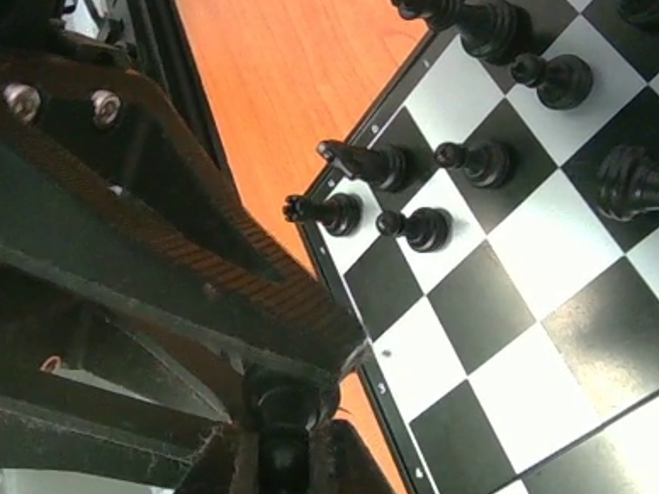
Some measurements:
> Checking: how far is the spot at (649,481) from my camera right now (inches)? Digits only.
6.7
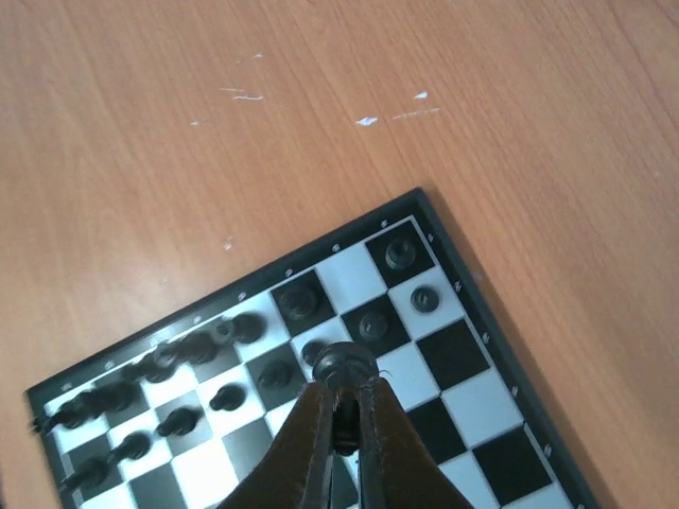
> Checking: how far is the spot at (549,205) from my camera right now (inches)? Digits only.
9.8
